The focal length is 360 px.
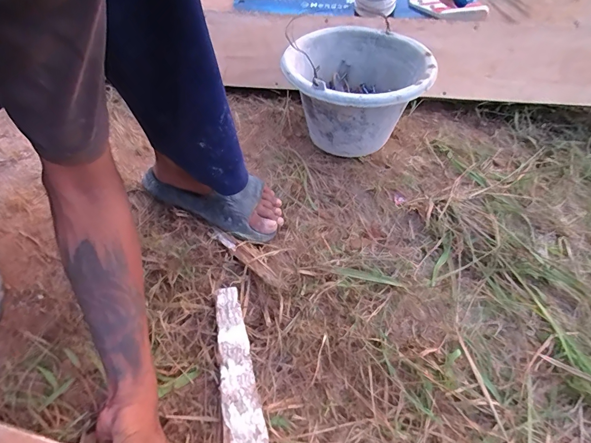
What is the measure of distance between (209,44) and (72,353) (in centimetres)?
42.8

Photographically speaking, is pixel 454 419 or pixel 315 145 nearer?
pixel 454 419

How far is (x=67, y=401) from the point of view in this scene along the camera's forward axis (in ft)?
1.48

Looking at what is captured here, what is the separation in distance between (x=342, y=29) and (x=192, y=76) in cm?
48.2

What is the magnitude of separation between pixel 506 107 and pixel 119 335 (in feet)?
2.75

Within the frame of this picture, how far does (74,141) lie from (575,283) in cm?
66.0

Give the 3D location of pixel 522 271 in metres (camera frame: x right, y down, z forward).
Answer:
(0.346, 0.077, 0.561)

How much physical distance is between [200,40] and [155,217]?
0.35m

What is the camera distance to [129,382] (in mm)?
409

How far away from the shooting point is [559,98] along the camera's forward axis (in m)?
0.75

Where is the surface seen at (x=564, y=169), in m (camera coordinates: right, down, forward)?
(0.498, -0.096, 0.683)

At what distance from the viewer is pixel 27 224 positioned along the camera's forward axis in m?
0.59

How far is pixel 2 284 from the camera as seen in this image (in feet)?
1.72

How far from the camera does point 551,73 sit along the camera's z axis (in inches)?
28.50

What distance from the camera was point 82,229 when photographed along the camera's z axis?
1.191ft

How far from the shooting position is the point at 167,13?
1.029 feet

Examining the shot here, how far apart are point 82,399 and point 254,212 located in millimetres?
350

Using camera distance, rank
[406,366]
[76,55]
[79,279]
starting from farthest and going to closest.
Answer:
[406,366] > [79,279] > [76,55]

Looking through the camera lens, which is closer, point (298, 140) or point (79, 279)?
point (79, 279)

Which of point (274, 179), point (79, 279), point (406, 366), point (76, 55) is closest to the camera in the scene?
point (76, 55)

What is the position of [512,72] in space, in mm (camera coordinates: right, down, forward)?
(435, -298, 738)

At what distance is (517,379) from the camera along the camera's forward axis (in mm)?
462
